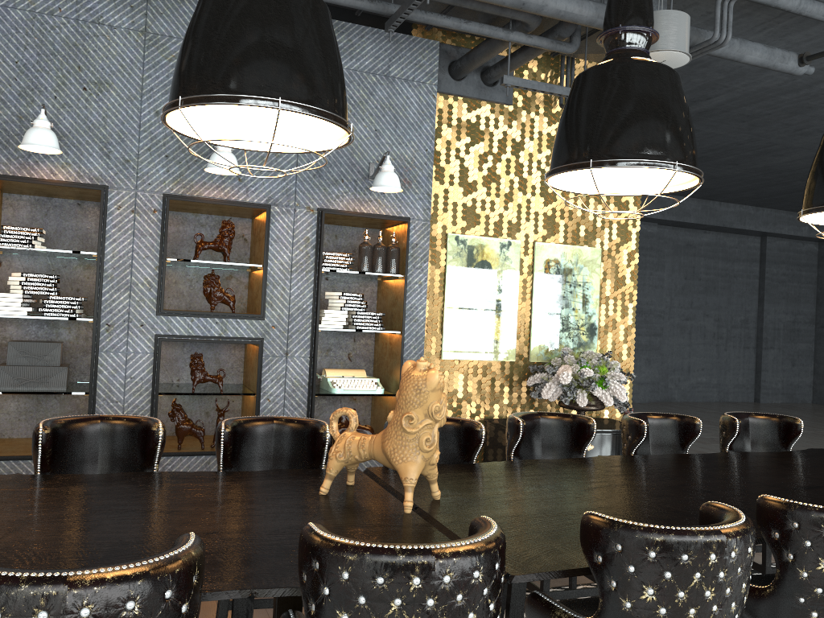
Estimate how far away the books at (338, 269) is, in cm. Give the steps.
Edge pixels: (322, 269), (349, 269)
Actual size ~ 21.0 cm
Size in the image = 349 - 322 = 27 px
Focal length ~ 710 px
Depth = focal length * actual size / size in the image = 710 * 21.0 / 27 = 552.2 cm
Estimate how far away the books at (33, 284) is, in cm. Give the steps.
Edge pixels: (9, 286), (53, 284)
Actual size ~ 29.5 cm
Size in the image = sqrt((53 - 9)**2 + (286 - 284)**2) = 44 px
Depth = focal length * actual size / size in the image = 710 * 29.5 / 44 = 476.0 cm
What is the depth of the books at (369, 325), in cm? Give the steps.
Edge pixels: (351, 324), (382, 324)
Actual size ~ 24.8 cm
Size in the image = 382 - 351 = 31 px
Depth = focal length * actual size / size in the image = 710 * 24.8 / 31 = 568.0 cm
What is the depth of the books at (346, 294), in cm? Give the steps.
Edge pixels: (325, 295), (362, 295)
Actual size ~ 29.9 cm
Size in the image = 362 - 325 = 37 px
Depth = focal length * actual size / size in the image = 710 * 29.9 / 37 = 573.8 cm
